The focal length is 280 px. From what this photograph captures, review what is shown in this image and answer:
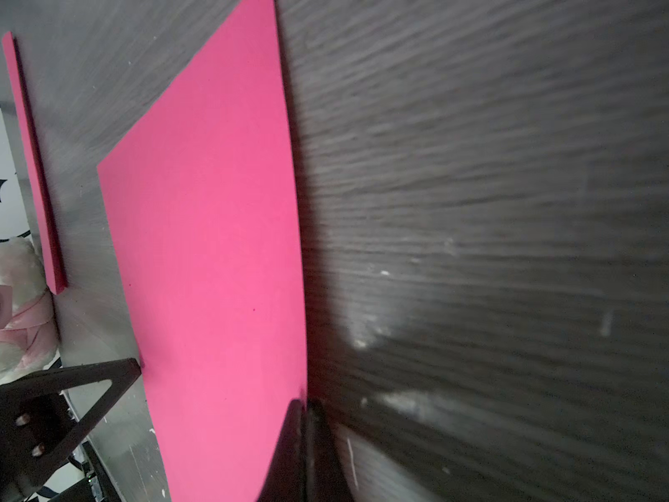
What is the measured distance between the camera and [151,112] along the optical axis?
131 millimetres

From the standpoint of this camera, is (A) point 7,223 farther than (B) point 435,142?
Yes

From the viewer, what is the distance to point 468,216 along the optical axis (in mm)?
65

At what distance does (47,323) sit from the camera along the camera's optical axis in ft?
1.495

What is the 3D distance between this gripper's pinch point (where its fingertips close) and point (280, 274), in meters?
0.046

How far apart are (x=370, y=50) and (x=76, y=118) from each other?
26.5cm

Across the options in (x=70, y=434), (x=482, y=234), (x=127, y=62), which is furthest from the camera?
(x=70, y=434)

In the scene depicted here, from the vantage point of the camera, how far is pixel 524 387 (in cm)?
6.5

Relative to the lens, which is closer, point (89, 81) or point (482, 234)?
point (482, 234)

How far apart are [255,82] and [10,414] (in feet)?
0.766

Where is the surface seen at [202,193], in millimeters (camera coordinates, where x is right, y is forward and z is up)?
(-56, 115, 22)

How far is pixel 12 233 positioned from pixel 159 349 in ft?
2.122

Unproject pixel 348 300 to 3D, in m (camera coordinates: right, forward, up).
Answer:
(0.004, 0.089, -0.015)

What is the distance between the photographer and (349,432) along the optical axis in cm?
9.8

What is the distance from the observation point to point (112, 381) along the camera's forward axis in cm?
18.9

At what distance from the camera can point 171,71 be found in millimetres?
117

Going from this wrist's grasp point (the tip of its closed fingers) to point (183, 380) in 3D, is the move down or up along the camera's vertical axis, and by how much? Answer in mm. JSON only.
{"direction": "down", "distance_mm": 20}

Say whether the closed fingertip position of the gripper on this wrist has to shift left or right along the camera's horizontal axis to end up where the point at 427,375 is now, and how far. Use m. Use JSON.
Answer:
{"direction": "right", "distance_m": 0.031}

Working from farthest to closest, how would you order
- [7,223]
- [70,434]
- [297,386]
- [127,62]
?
1. [7,223]
2. [70,434]
3. [127,62]
4. [297,386]

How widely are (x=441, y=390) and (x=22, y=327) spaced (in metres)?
0.634

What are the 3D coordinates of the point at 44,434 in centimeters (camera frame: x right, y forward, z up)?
(-19.0, 16.8, -11.2)

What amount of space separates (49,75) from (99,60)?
14.8cm

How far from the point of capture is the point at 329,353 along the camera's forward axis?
0.098 metres

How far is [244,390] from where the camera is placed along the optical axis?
12.4cm

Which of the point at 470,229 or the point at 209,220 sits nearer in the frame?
the point at 470,229

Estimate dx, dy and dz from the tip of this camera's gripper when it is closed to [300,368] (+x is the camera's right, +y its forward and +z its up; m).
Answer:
(-0.006, 0.009, 0.011)

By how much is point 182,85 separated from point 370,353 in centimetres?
12.0
